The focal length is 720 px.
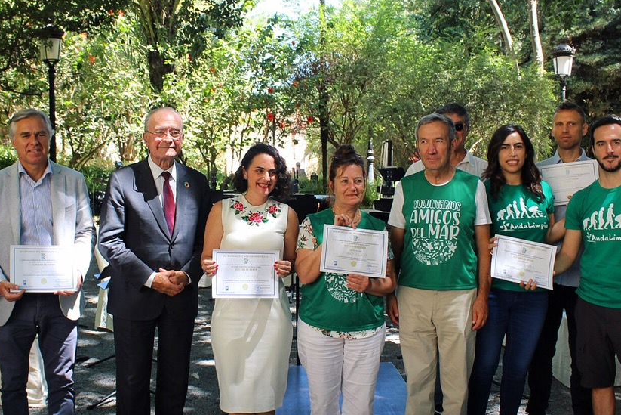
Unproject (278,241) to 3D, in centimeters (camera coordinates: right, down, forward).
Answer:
(-18, 19, 392)

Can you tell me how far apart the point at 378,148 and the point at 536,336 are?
27.4 m

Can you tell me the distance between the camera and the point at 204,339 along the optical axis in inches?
302

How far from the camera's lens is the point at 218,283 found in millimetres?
3734

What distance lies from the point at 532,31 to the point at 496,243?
18405 millimetres

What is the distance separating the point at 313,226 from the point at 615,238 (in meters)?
1.62

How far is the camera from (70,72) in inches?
662

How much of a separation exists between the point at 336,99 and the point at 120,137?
314 inches

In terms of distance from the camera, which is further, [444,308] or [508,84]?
[508,84]

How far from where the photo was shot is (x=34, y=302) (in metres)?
3.85

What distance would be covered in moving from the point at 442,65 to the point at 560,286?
17659 millimetres

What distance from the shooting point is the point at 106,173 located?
2153 cm

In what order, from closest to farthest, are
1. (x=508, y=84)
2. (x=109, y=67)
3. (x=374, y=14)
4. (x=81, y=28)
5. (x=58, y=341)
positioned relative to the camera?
(x=58, y=341) → (x=81, y=28) → (x=109, y=67) → (x=508, y=84) → (x=374, y=14)

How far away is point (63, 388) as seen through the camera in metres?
3.94

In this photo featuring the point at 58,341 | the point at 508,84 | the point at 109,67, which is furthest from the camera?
the point at 508,84

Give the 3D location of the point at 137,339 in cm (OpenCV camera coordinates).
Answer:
(-96, 73, 394)

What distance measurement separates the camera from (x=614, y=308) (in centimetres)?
401

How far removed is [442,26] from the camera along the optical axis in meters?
28.2

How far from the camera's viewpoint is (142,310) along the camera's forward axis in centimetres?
391

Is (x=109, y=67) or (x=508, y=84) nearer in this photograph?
(x=109, y=67)

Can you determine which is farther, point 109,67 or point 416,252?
point 109,67

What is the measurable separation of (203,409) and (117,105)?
1080 centimetres

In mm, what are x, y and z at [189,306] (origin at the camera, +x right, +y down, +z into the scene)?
(-690, 561, 4038)
